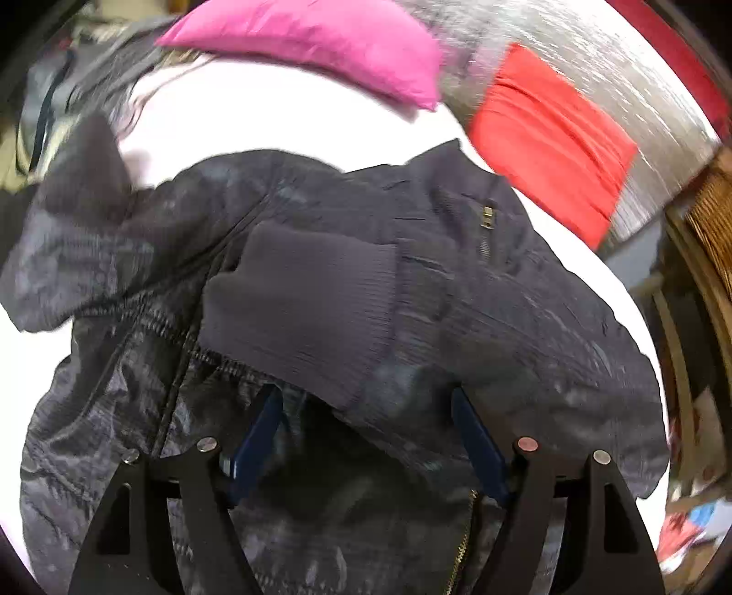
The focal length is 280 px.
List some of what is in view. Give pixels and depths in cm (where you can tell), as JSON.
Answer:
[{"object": "ribbed cuff", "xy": [301, 298], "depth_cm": 11.4}, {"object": "dark quilted jacket", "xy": [525, 320]}, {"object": "white bedspread", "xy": [274, 123], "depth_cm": 24.3}]

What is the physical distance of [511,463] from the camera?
66 mm

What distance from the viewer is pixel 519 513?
46 millimetres

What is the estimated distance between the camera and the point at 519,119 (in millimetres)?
373

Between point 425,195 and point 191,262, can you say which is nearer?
point 191,262

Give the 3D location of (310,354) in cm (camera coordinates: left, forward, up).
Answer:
(2.2, 10.9, -1.6)

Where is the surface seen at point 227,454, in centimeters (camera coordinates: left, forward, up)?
(4.0, 6.7, -4.0)

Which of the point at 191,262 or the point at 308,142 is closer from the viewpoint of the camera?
the point at 191,262

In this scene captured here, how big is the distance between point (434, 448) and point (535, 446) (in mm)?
57

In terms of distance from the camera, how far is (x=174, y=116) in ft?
0.758

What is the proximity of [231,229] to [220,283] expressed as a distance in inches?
2.37

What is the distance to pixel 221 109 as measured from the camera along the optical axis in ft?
0.767

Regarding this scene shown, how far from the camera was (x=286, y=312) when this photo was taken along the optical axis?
0.364 ft

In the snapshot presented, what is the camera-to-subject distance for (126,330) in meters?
0.102

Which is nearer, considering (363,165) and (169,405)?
(169,405)

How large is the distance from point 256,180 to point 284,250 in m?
0.107

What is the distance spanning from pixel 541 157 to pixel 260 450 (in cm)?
57.6

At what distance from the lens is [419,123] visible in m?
0.258
